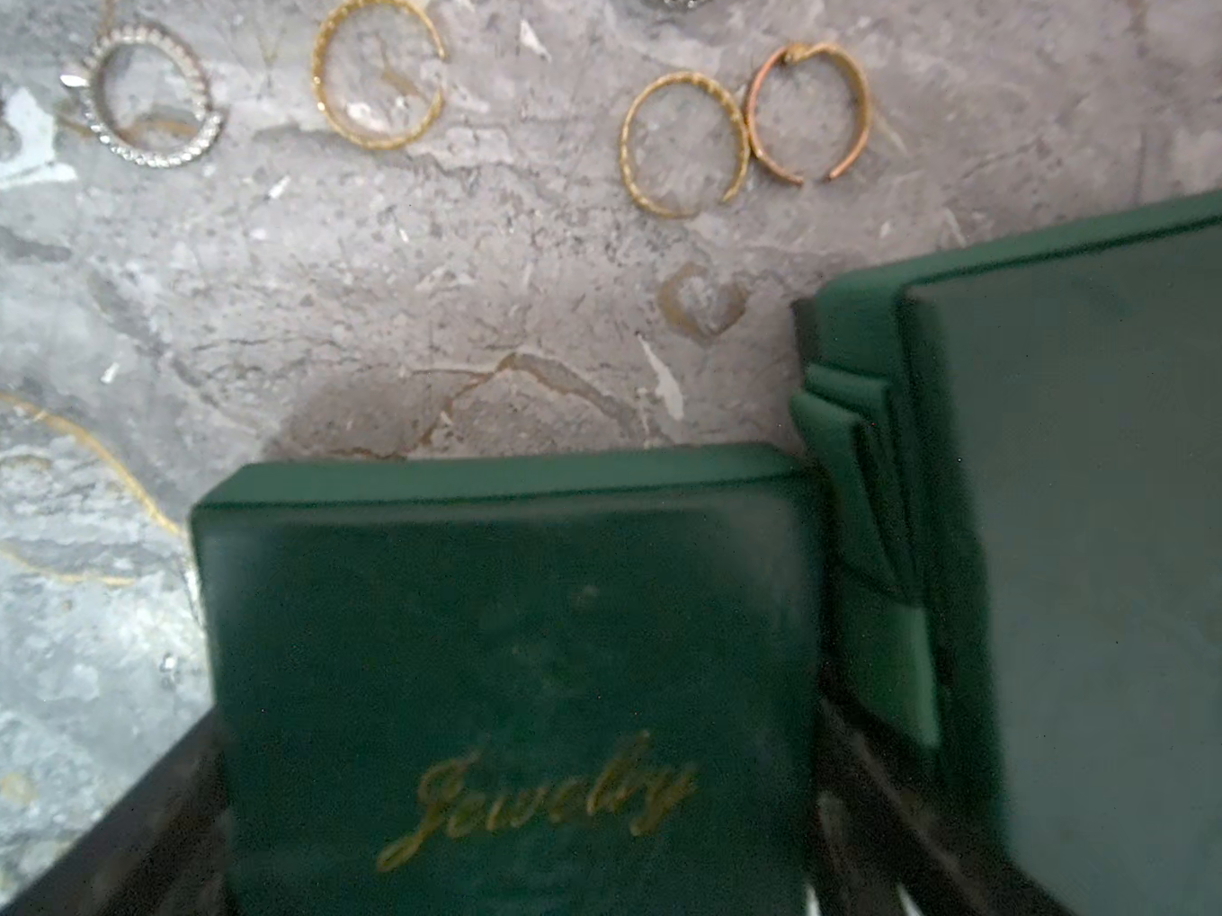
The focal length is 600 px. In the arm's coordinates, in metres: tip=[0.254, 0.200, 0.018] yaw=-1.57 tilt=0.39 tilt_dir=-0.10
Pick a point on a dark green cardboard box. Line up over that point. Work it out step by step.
Dark green cardboard box: at (1113, 415)
Going straight down, the gripper lands at: (538, 676)
Offset right in the image ≈ 0.062 m
Offset up in the image ≈ 0.048 m
Image right, in the arm's axes = (cos(yaw), sin(yaw)) = (cos(-1.57), sin(-1.57)) = (0.001, -1.000)
Image up, in the arm's axes = (-sin(yaw), cos(yaw)) = (1.000, 0.001)
Move = offset right * image right + offset up * image up = 0.062 * (0.001, -1.000) + 0.048 * (1.000, 0.001) = (0.048, -0.062) m
New position = tip + move = (0.254, 0.200) + (0.048, -0.062) = (0.302, 0.138) m
Distance to move = sqrt(0.048^2 + (-0.062)^2) = 0.078 m
Lined up to begin with (within 0.02 m)? 0.078 >= 0.02, so no
